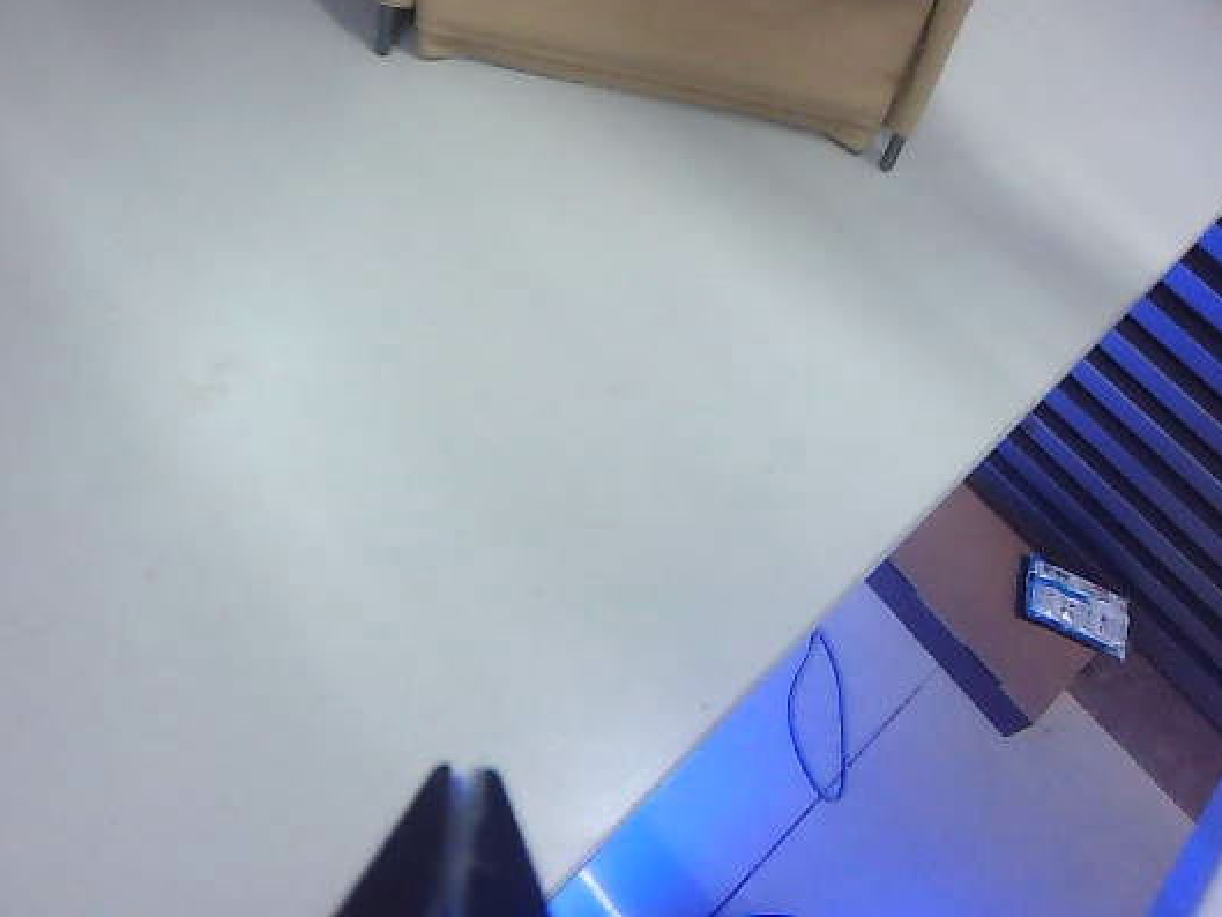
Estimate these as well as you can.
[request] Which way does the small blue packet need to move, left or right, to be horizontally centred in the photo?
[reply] left
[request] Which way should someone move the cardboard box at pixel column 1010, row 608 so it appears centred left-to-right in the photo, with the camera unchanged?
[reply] left
